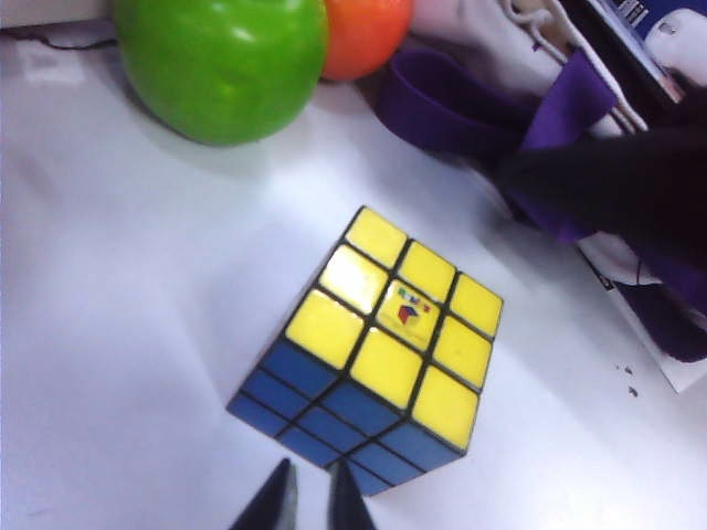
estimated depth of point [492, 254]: 25.7 centimeters
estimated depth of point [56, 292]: 15.4 centimeters
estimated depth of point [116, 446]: 14.0 centimeters
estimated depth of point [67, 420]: 13.9 centimeters
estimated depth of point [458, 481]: 18.2 centimeters
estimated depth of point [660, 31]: 36.7 centimeters
